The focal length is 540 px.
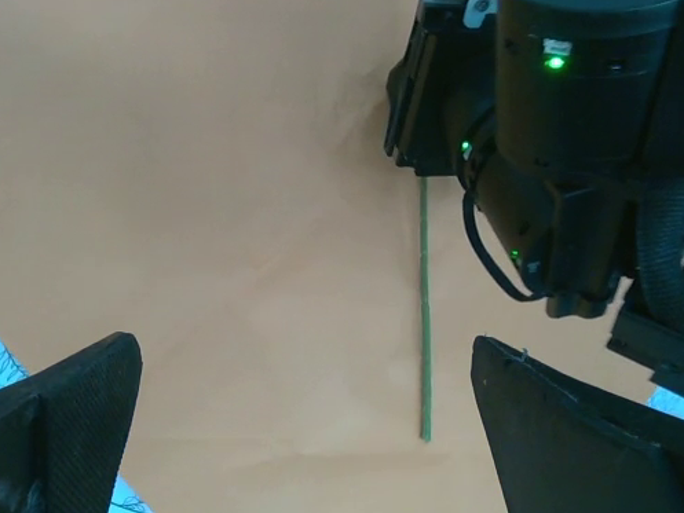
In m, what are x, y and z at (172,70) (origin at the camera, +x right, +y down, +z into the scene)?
(-0.099, -0.109, 0.311)

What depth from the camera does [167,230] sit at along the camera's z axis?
298mm

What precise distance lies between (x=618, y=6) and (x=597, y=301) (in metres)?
0.116

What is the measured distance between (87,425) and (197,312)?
190mm

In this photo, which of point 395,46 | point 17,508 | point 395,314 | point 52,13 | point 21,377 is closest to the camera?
point 17,508

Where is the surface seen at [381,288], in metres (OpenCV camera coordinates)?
(0.025, 0.021, 0.352)

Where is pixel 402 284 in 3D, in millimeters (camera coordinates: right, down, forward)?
(39, 18, 359)

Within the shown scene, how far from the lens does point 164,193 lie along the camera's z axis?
30.0 centimetres

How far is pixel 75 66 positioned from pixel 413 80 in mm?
183

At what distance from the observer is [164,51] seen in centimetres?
31.1

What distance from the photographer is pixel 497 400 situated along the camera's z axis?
13.1 centimetres

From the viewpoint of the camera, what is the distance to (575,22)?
0.145 metres

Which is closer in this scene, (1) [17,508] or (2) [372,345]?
(1) [17,508]

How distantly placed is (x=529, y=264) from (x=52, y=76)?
0.848 ft

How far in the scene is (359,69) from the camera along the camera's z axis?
36.7 centimetres

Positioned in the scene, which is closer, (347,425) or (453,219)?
(347,425)

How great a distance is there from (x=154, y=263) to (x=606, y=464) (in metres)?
0.255

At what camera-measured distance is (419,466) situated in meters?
0.346

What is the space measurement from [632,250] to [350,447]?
0.659 feet

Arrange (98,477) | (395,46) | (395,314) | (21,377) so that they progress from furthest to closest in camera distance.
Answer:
(395,46), (395,314), (21,377), (98,477)

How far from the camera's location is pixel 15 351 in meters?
0.256

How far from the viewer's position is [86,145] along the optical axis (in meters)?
0.285

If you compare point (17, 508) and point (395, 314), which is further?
point (395, 314)
